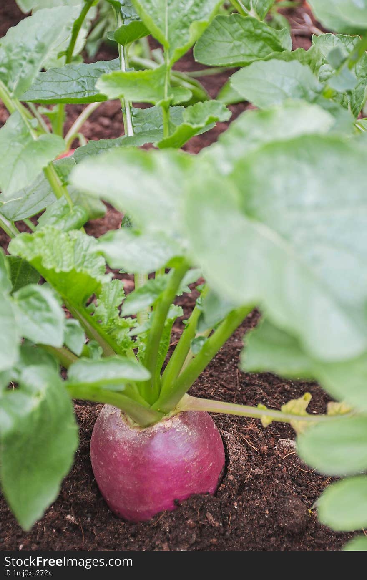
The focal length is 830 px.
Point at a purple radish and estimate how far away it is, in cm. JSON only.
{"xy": [154, 462], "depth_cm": 47.7}
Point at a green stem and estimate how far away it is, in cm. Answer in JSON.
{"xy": [249, 410], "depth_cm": 43.8}
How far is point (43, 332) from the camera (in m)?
0.365
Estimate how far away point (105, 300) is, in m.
0.457
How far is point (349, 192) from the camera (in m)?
0.315
